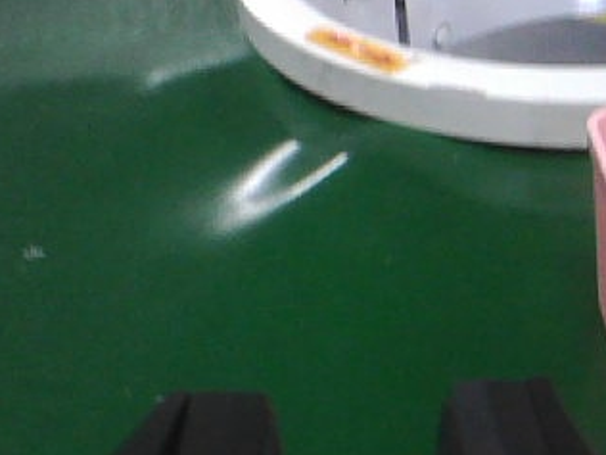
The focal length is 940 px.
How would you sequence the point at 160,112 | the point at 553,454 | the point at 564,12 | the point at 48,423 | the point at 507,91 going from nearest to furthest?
the point at 553,454 → the point at 48,423 → the point at 507,91 → the point at 160,112 → the point at 564,12

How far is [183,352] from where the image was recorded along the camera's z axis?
465 mm

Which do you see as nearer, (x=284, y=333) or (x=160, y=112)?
(x=284, y=333)

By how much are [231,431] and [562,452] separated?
3.7 centimetres

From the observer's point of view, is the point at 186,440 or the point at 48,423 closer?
the point at 186,440

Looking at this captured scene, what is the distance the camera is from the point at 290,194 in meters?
0.555

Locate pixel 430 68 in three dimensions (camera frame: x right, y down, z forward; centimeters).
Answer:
(7.9, -9.8, 57.8)

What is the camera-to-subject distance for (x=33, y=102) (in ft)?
2.278

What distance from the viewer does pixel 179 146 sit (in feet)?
2.027

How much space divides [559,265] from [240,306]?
0.533ft

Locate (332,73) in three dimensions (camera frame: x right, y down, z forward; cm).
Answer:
(1.9, -9.9, 60.9)

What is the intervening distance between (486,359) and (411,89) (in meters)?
0.202

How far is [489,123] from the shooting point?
555 mm

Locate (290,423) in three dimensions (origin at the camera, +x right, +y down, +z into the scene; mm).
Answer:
(-5, 86, 419)

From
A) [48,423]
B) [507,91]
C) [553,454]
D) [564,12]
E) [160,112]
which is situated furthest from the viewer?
[564,12]

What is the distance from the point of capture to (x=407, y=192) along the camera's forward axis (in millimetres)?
539

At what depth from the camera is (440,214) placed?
520 mm

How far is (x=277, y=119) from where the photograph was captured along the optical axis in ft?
2.056

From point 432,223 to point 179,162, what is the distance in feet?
0.580

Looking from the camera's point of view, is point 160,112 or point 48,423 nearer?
point 48,423

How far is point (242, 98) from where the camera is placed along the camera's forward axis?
65.6cm

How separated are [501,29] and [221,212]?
2.179 feet

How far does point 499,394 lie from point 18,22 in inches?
30.74
